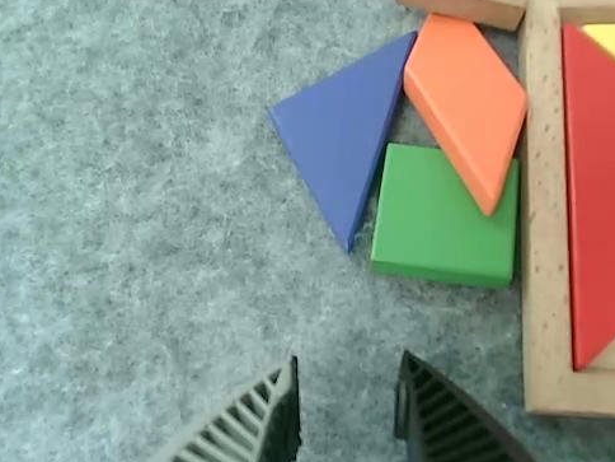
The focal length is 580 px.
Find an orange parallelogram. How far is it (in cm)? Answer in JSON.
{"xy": [466, 101], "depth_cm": 14.6}
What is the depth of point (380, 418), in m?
0.140
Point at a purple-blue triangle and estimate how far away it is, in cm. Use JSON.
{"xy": [337, 130], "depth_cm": 15.0}
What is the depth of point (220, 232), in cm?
15.2
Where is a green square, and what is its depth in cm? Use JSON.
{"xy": [446, 231], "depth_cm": 14.0}
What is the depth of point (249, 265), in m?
0.150
